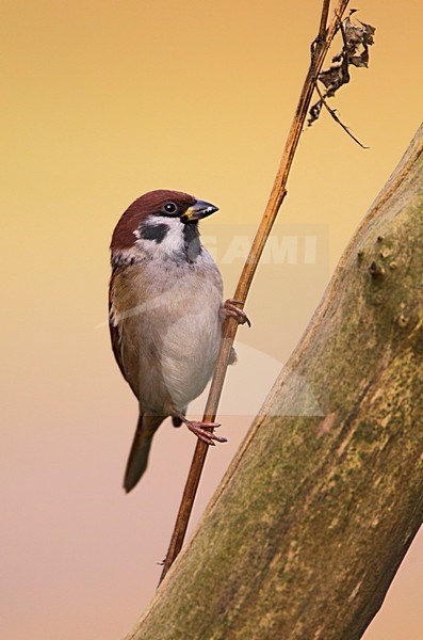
The straight-line distance between the spot at pixel (x=186, y=397) and the eurasian tree sparrow at (x=164, y=314) is 36 millimeters.
Measured from the camera, the spot at pixel (x=186, y=397) is 592 millimeters away.
The z-distance from the camera to the eurasian tree sparrow is 591 millimeters.
In this image, the depth of the spot at pixel (x=288, y=402) is roughly 531 millimeters.
The camera is separated from the spot at pixel (x=420, y=376) by 510 millimeters.
Along the camera's viewing axis, the spot at pixel (x=218, y=177) is 562 millimeters out.
The segment joining the spot at pixel (x=218, y=177) and the spot at pixel (x=288, y=402) has a length of 96 millimeters.
